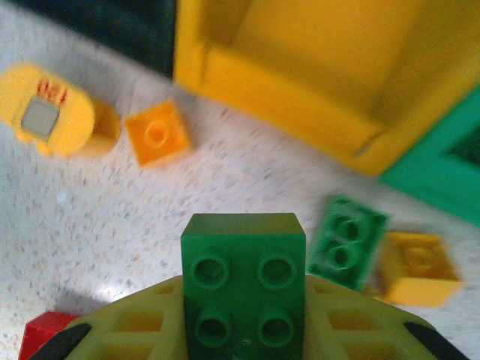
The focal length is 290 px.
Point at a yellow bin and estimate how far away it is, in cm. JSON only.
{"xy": [355, 76], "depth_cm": 18.1}
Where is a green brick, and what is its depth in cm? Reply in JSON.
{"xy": [244, 259], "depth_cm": 7.2}
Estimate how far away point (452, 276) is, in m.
0.15
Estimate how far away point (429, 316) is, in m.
0.18
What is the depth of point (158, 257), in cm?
19.1
